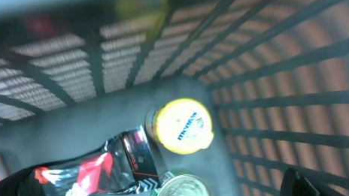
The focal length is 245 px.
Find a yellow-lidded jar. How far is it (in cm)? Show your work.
Pixel: (180, 126)
Edges: (153, 126), (212, 126)
Apparent size = 212 - 153 = 59 px
True size ≈ 5.9 cm
Depth = focal length * true size / apparent size = 245 * 5.9 / 59 = 24.5 cm
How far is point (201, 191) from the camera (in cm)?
31.7
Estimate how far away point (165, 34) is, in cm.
15.8
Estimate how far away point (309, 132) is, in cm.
20.1
